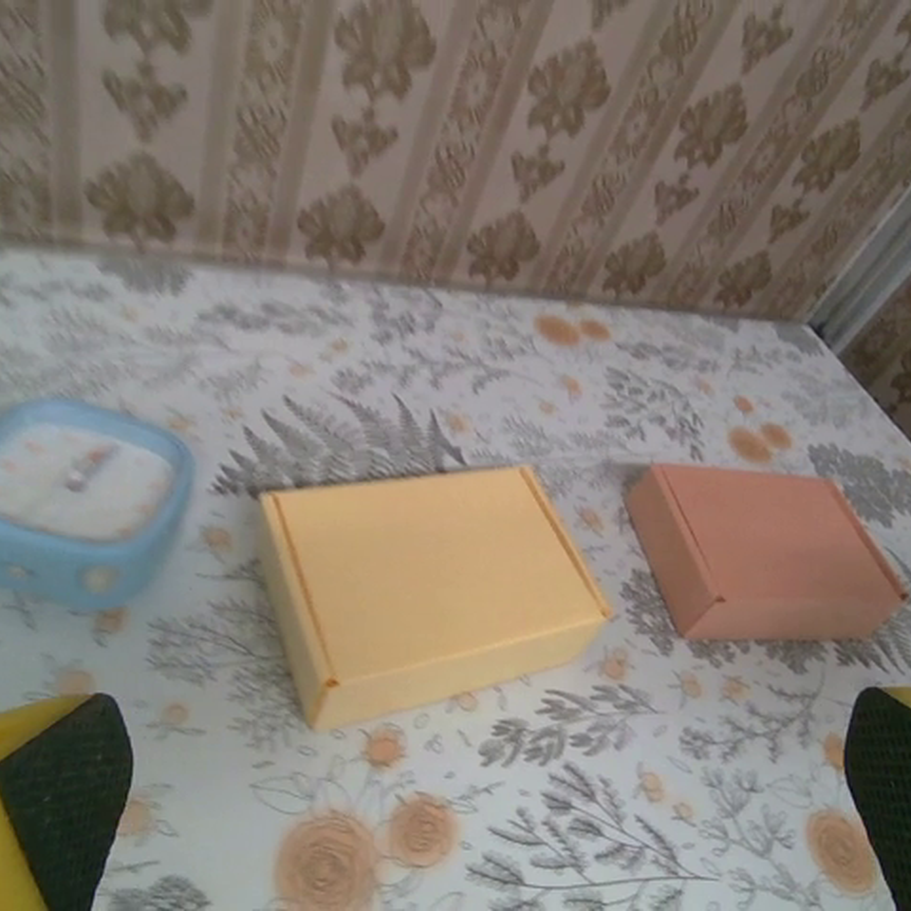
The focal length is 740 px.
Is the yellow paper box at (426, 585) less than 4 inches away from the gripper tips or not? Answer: Nope
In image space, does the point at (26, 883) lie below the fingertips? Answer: Yep
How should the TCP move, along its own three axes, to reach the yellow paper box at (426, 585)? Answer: Left 0.9 inches / down 5.2 inches / forward 8.4 inches
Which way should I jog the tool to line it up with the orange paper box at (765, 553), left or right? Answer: Right
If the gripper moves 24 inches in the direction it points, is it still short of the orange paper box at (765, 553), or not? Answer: Nope
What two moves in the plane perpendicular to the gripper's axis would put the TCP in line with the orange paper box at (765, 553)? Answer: Right 6.9 inches / down 6.9 inches
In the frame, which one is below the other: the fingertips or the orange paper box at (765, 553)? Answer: The fingertips
